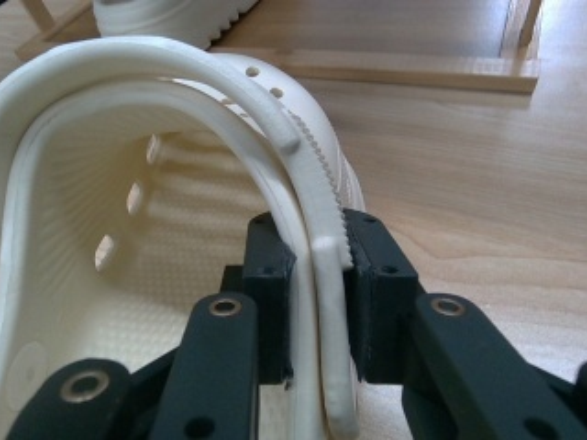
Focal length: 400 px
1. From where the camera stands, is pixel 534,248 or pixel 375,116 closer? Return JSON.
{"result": "pixel 534,248"}
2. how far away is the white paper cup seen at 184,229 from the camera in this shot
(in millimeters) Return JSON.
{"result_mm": null}
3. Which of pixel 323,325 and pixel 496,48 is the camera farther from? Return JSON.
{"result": "pixel 496,48"}
